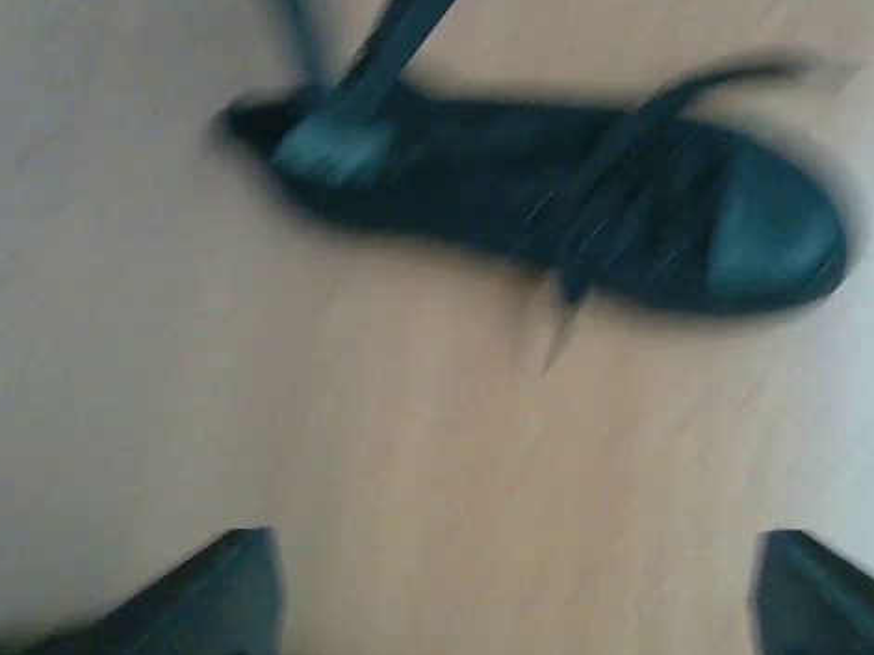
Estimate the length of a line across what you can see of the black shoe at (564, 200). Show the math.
Physical size ≈ 19.7 cm
Edges: (316, 216), (816, 184)
Size in pixels = √((816 − 316)² + (216 − 184)²) = 501 px
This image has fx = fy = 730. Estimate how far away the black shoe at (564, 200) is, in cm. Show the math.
Depth = focal length × physical size ÷ size in pixels = 730 × 19.7 ÷ 501 = 28.7 cm
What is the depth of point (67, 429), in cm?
35.1
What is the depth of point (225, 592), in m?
0.077
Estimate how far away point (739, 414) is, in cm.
30.4
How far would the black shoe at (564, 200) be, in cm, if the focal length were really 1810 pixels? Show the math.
Depth = focal length × physical size ÷ size in pixels = 1810 × 19.7 ÷ 501 = 71.2 cm
